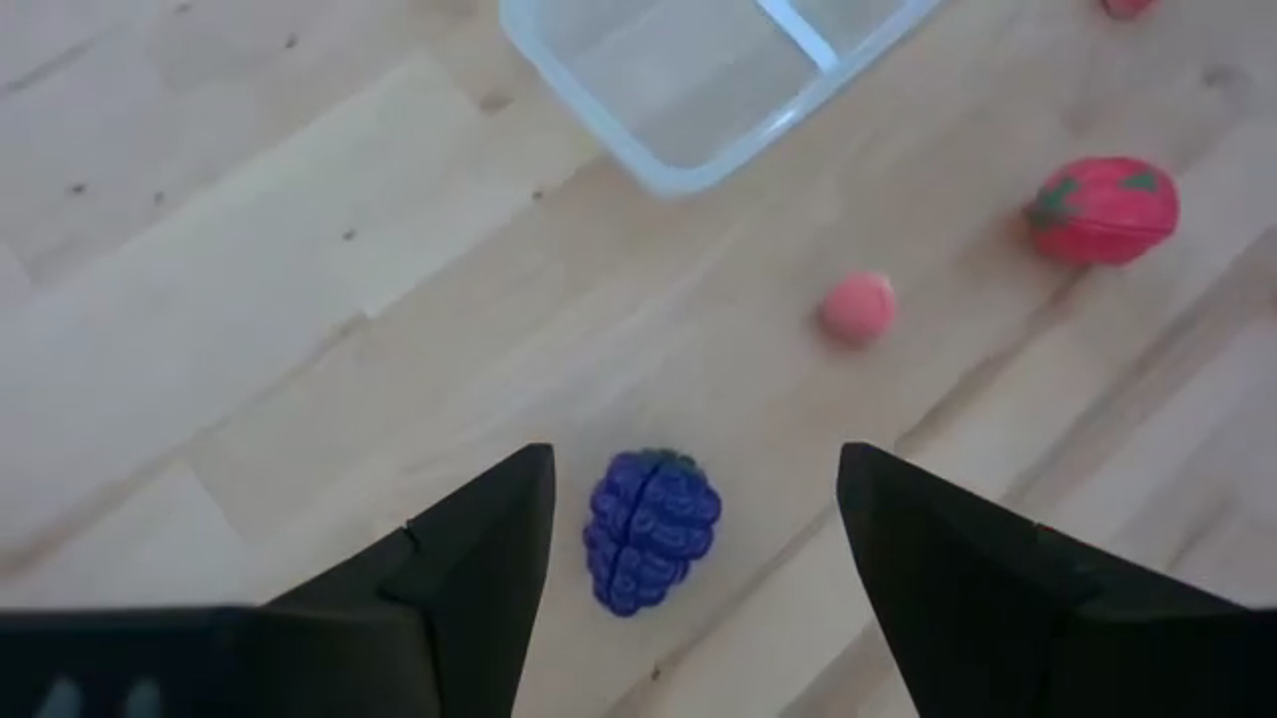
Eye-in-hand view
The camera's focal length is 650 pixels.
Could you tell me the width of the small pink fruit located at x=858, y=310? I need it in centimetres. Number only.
3.1
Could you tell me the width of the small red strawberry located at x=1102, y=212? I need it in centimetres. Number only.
4.5
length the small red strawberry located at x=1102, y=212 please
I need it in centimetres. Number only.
6.3
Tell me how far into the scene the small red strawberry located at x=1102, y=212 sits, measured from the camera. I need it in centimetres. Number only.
27.3
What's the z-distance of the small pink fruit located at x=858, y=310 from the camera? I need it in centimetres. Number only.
27.4
